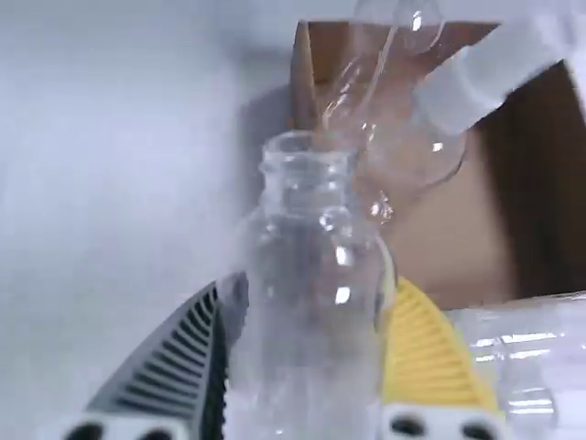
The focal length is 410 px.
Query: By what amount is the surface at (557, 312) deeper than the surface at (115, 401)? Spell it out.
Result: Seventeen centimetres
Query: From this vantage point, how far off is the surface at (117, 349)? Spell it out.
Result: Twenty-two centimetres
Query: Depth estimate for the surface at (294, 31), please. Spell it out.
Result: Thirty-one centimetres
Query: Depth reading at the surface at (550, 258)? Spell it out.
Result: Twenty-six centimetres
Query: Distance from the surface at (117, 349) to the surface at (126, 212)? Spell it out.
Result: Eight centimetres
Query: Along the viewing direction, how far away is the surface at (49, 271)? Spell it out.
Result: Twenty-three centimetres
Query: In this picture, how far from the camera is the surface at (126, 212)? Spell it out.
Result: Twenty-four centimetres
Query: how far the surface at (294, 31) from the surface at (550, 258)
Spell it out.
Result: Twenty-three centimetres
